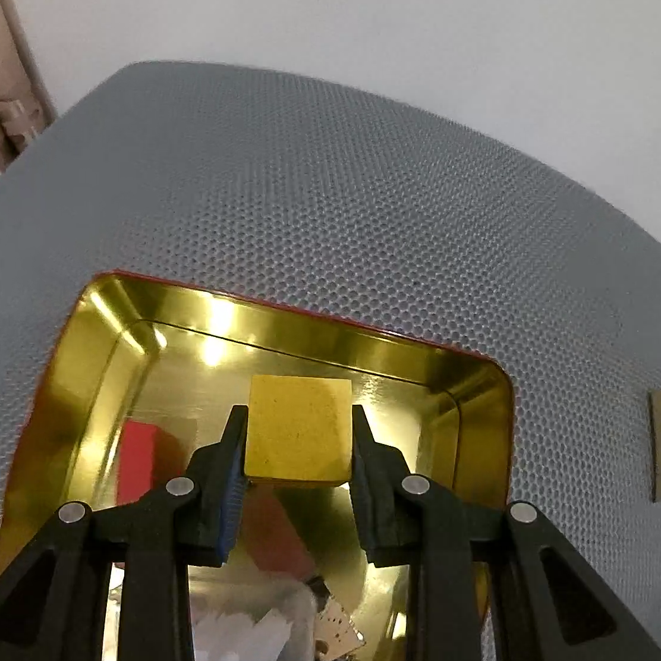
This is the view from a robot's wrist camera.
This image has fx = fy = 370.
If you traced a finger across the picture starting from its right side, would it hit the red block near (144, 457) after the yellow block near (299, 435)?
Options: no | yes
yes

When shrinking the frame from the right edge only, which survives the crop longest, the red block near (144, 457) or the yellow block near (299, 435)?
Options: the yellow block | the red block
the red block

